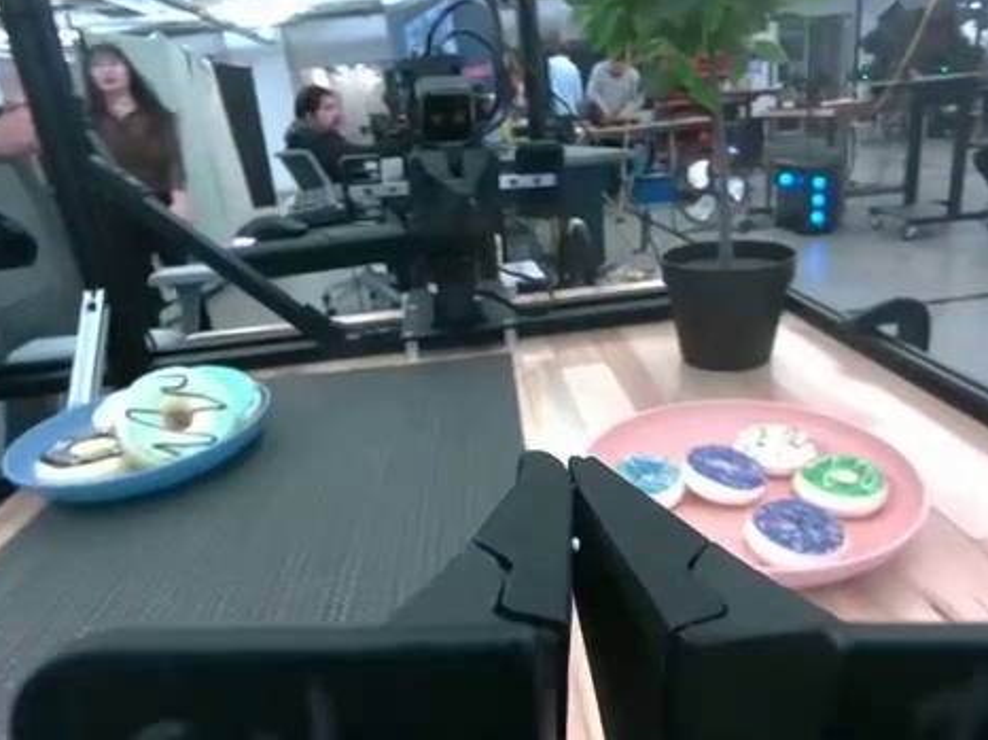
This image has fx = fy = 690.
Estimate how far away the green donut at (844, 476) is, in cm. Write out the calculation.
Physical size ≈ 4.5 cm
Opposite edges: (802, 477), (885, 477)
Apparent size = 885 - 802 = 83 px
Depth = focal length · physical size / apparent size = 690 · 4.5 / 83 = 37.4 cm
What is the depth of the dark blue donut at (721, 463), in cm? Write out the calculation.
Physical size ≈ 4.6 cm
Opposite edges: (694, 450), (765, 485)
Apparent size = √((765 - 694)² + (485 - 450)²) = 79 px
Depth = focal length · physical size / apparent size = 690 · 4.6 / 79 = 40.2 cm
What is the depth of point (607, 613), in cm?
8.1
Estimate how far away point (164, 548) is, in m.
0.44
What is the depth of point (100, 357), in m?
0.68
